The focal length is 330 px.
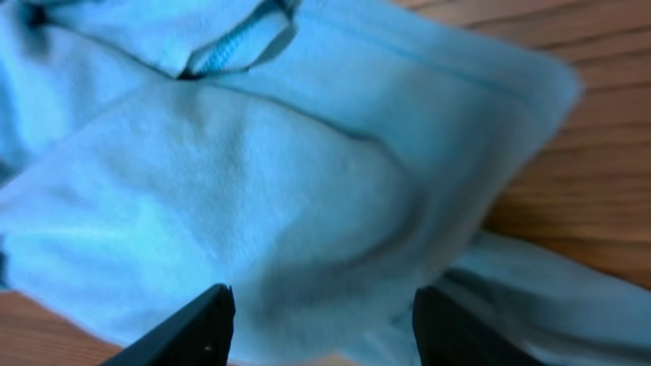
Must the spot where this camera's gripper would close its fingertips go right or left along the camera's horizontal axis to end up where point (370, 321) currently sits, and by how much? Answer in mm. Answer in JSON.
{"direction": "right", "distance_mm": 20}

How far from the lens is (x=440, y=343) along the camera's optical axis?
2.97 inches

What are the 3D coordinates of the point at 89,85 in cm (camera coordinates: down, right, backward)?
(-4.1, -10.0, -14.0)

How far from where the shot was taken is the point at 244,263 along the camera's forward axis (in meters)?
0.126

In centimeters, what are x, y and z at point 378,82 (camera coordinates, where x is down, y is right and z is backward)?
(-4.0, 2.3, -13.2)

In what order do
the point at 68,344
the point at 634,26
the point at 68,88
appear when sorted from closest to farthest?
the point at 634,26, the point at 68,88, the point at 68,344

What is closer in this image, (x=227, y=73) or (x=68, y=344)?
(x=227, y=73)

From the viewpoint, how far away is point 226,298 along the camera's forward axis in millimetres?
89

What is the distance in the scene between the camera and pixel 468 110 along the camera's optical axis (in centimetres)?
12.5

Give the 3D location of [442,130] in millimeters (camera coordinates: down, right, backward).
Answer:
(-20, 47, -127)

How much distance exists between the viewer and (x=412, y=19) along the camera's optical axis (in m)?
0.123

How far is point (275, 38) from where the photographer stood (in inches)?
5.22

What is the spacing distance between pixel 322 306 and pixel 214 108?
0.296 ft

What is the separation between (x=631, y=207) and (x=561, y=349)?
0.060 meters

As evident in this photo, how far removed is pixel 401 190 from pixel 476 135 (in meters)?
0.035

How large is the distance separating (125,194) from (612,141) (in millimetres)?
182

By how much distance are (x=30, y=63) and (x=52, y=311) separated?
170 mm

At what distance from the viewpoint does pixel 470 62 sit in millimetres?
122

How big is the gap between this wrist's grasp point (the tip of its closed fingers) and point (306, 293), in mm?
36

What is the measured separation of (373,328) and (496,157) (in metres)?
0.086

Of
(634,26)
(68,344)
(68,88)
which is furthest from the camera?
(68,344)

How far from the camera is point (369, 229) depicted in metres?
0.127

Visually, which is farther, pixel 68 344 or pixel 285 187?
pixel 68 344

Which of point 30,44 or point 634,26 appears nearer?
point 634,26

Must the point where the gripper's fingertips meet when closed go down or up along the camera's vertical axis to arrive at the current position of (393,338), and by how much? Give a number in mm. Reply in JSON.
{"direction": "down", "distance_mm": 33}

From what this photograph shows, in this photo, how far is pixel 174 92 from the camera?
0.133 metres

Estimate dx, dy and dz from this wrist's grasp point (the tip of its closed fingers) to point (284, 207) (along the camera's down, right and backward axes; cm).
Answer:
(-2.5, -1.4, -3.0)
